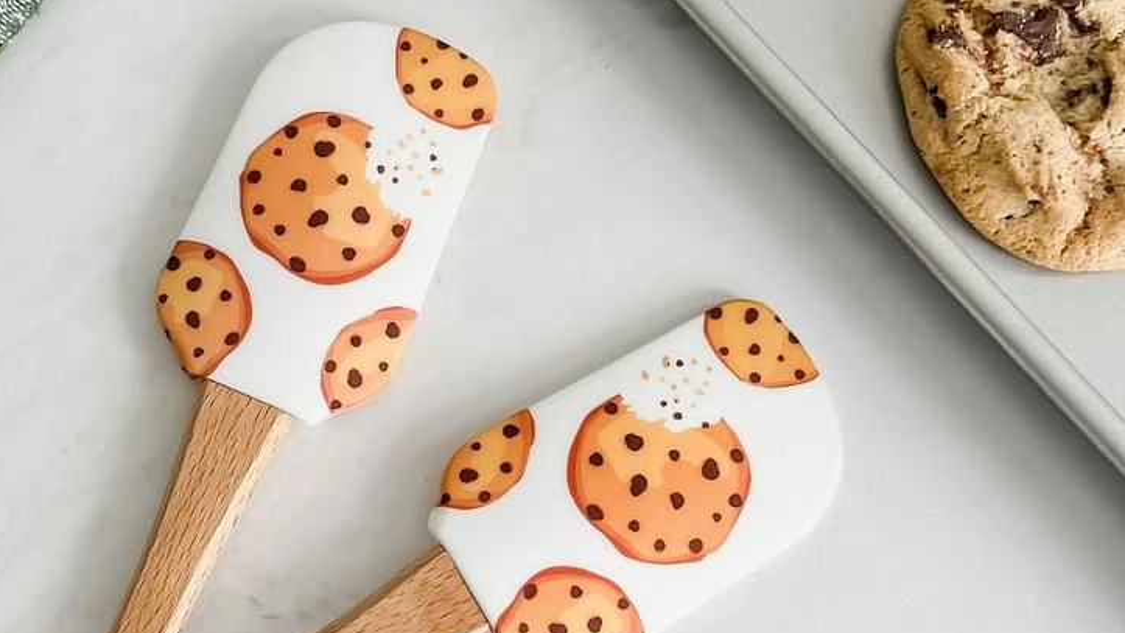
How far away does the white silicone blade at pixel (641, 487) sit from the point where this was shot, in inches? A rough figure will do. roughly 14 in
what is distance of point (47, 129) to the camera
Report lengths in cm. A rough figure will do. roughly 37 cm
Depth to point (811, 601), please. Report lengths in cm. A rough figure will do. roughly 36 cm
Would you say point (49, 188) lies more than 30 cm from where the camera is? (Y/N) Y
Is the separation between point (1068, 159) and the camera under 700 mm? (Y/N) Y
